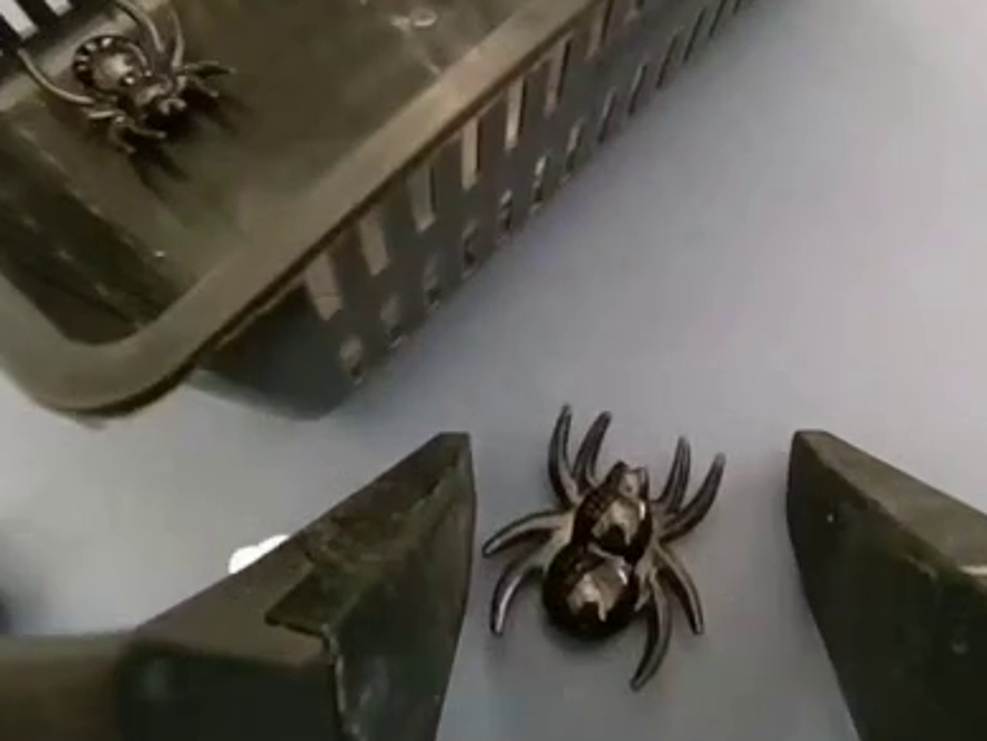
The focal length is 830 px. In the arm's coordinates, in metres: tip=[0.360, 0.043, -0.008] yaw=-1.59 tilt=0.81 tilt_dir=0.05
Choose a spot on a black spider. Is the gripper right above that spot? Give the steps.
Black spider: at (597, 549)
Going straight down, the gripper lands at: (636, 478)
Gap right in the picture: about -0.006 m
Gap up in the picture: about -0.010 m
Picture right, in the arm's axes = (cos(yaw), sin(yaw)) = (cos(-1.59), sin(-1.59)) = (-0.019, -1.000)
Picture up, in the arm's axes = (-sin(yaw), cos(yaw)) = (1.000, -0.019)
Move = gap right * picture right + gap up * picture up = -0.006 * (-0.019, -1.000) + (-0.010) * (1.000, -0.019) = (-0.010, 0.006) m
New position = tip + move = (0.360, 0.043) + (-0.010, 0.006) = (0.350, 0.049) m
Distance to move = sqrt((-0.010)^2 + 0.006^2) = 0.012 m
Lined up (within 0.02 m)? 0.012 < 0.02, so yes
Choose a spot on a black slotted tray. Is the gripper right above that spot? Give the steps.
Black slotted tray: at (234, 186)
Going straight down, the gripper lands at: (636, 478)
Gap right in the picture: about -0.061 m
Gap up in the picture: about 0.047 m
Picture right, in the arm's axes = (cos(yaw), sin(yaw)) = (cos(-1.59), sin(-1.59)) = (-0.019, -1.000)
Picture up, in the arm's axes = (-sin(yaw), cos(yaw)) = (1.000, -0.019)
Move = gap right * picture right + gap up * picture up = -0.061 * (-0.019, -1.000) + 0.047 * (1.000, -0.019) = (0.048, 0.060) m
New position = tip + move = (0.360, 0.043) + (0.048, 0.060) = (0.408, 0.103) m
Distance to move = sqrt(0.048^2 + 0.060^2) = 0.077 m
Lined up (within 0.02 m)? 0.077 >= 0.02, so no
